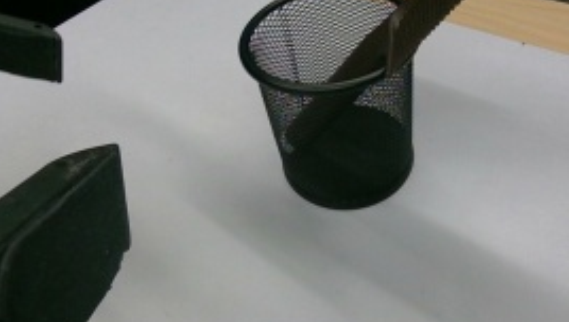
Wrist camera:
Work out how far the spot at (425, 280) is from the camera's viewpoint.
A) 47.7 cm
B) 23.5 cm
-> B
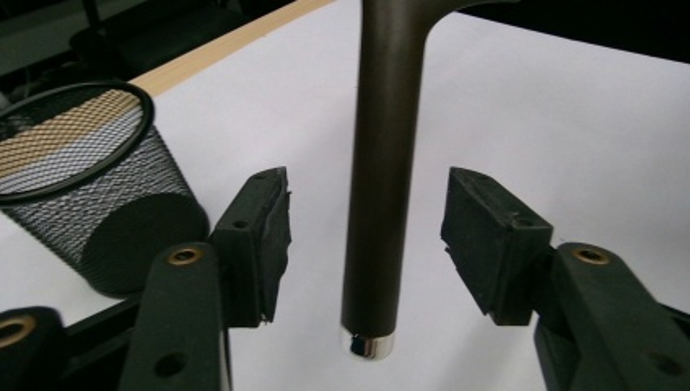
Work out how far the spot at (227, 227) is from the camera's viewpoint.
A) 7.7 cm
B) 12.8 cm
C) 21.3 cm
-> A
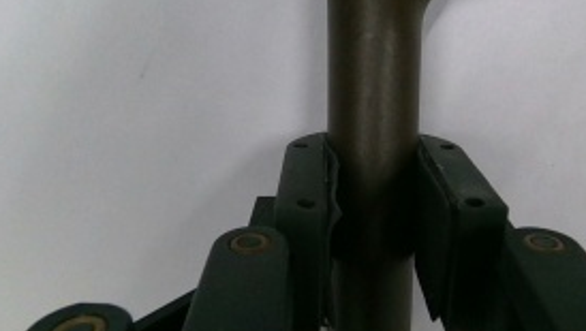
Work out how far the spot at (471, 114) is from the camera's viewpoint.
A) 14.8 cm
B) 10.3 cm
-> B
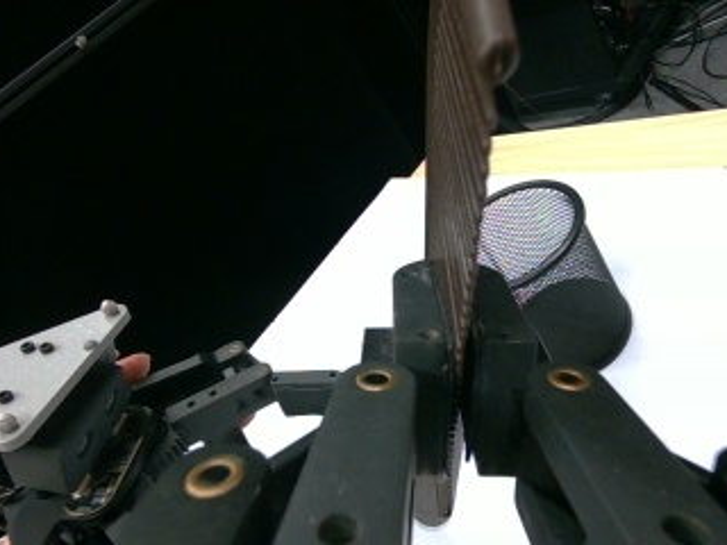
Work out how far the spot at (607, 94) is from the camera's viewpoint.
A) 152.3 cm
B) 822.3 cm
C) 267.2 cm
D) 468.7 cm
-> A
